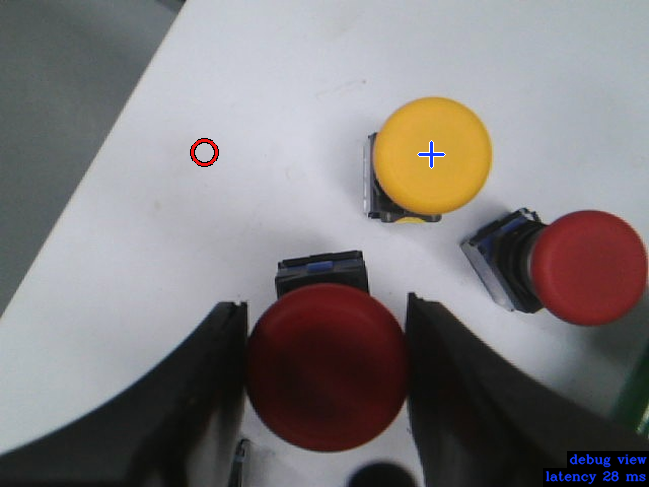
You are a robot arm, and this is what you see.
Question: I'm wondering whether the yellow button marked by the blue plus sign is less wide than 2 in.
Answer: yes

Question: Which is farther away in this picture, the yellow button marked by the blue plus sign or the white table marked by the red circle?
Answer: white table

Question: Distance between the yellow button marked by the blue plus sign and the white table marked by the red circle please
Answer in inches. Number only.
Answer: 4.6

